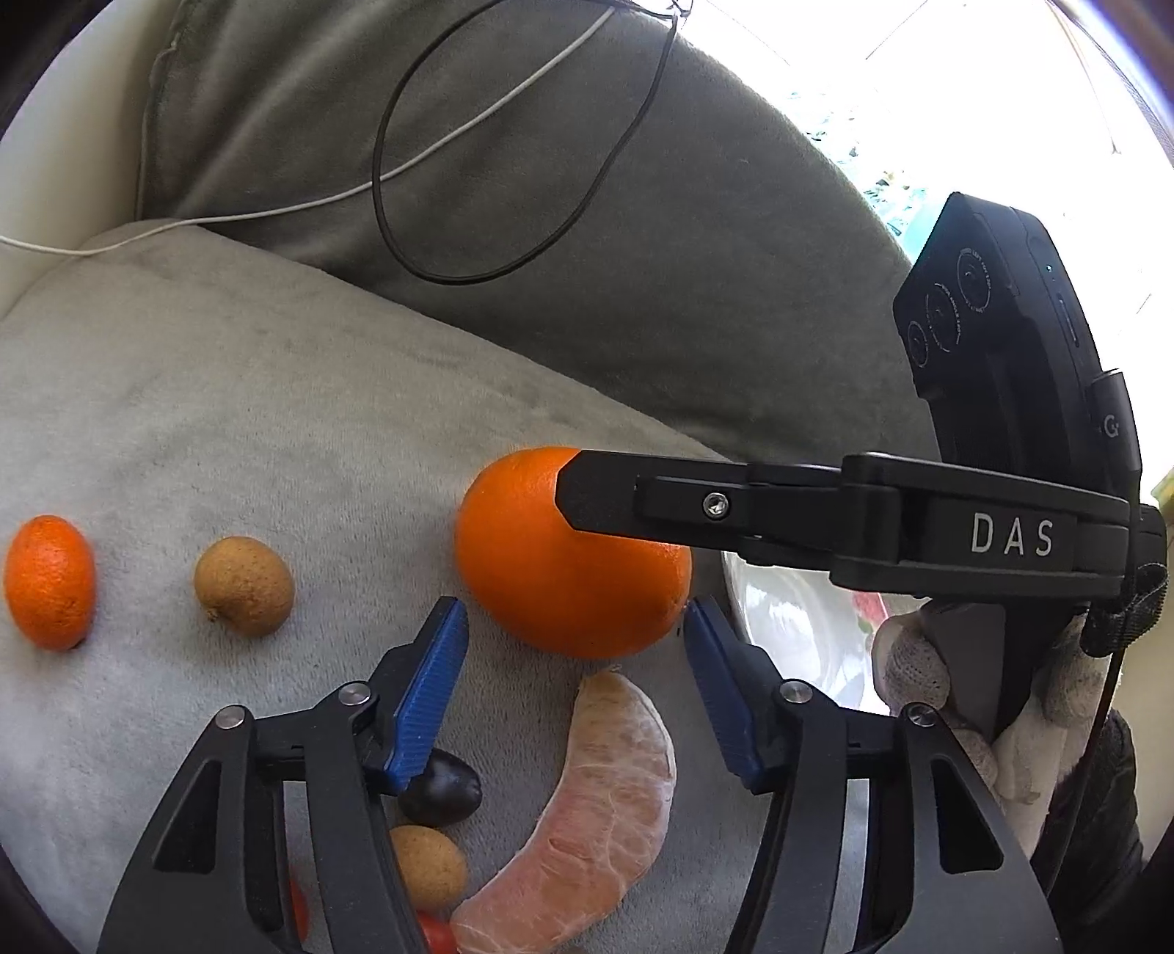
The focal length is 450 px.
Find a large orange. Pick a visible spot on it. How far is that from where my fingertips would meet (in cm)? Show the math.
Where the fingertips would meet: pixel (578, 606), depth ≈ 13.1 cm
Large orange: pixel (558, 558), depth ≈ 11.3 cm
Forward = object depth - fingertip depth = 11.3 - 13.1 = -1.8 cm
Right of the fingertips ≈ -0.5 cm
Down from the fingertips ≈ -1.7 cm
Distance = √(forward² + right² + down²) = √((-1.8)² + (-0.5)² + (-1.7)²) = 2.5 cm
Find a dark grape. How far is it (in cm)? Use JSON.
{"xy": [441, 789], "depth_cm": 9.5}
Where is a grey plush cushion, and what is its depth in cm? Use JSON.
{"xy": [221, 412], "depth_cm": 12.4}
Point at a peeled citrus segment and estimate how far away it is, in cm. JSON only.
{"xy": [588, 815], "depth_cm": 11.0}
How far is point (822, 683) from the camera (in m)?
0.216
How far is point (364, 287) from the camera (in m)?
0.212
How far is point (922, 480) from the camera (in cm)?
5.3
